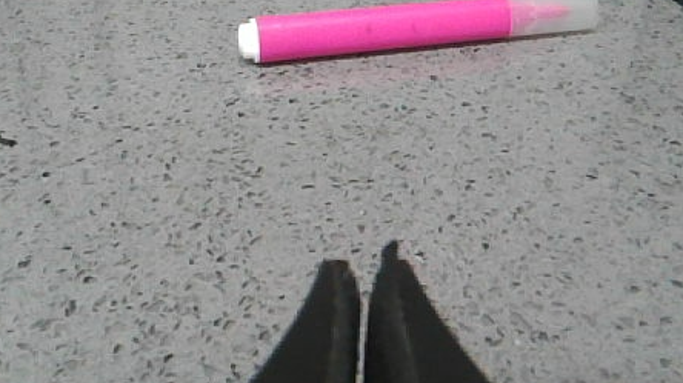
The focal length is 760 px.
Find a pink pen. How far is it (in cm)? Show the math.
Position in the image: (280, 37)
Opposite edges: (238, 41), (597, 10)
Size in pixels = sqrt((597 - 238)^2 + (41 - 10)^2) = 360 px
Actual size: about 13.2 cm
Distance from the camera = focal length * actual size / size in pixels = 760 * 13.2 / 360 = 27.9 cm
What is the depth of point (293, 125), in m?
0.234
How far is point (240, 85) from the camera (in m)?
0.251
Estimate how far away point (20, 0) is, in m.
0.294
